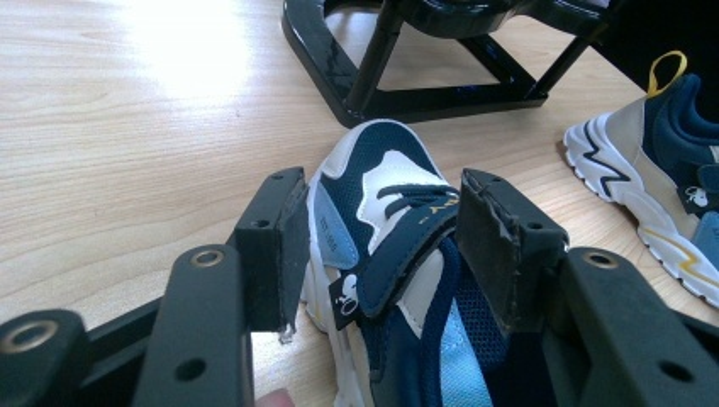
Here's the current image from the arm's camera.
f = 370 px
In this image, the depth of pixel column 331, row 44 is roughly 31.9 cm.
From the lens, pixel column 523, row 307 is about 8.1 cm away.
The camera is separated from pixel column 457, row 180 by 28.5 cm.
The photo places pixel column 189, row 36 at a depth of 28.3 cm.
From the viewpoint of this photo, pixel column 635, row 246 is 31.2 cm away.
